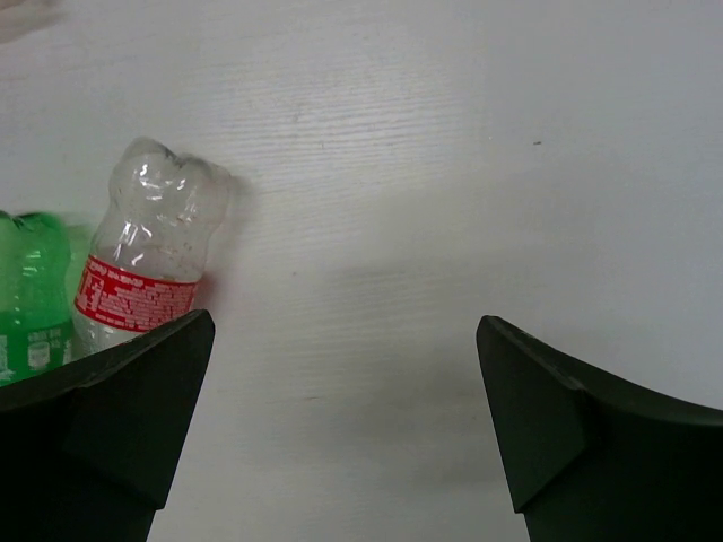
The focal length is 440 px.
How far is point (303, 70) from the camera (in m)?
0.27
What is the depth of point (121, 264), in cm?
22.9
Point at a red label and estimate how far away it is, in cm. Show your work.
Location: (129, 302)
Edges: (126, 329), (140, 276)
Span in pixels = √((140 - 126)² + (329 - 276)²) = 55 px
Physical span ≈ 3.0 cm
Distance from the camera = focal length · physical span / span in pixels = 440 · 3.0 / 55 = 24.0 cm
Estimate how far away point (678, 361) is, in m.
0.26
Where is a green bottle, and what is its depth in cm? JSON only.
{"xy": [36, 328], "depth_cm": 25.5}
